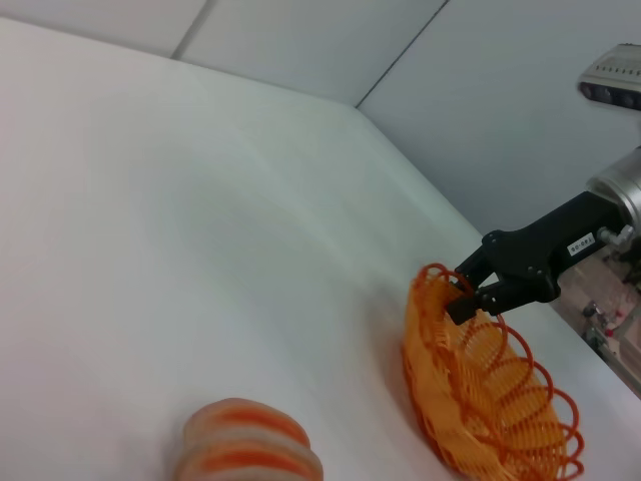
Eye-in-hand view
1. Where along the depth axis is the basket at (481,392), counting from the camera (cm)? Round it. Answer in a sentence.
That's 46 centimetres.
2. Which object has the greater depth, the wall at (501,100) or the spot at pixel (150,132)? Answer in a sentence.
The wall at (501,100), it's more distant.
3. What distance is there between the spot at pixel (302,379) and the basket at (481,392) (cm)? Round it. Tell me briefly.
roughly 18 centimetres
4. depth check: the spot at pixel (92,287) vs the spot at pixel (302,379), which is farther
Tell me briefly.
Probably the spot at pixel (302,379).
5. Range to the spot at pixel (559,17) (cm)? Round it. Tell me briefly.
79 centimetres from the camera.
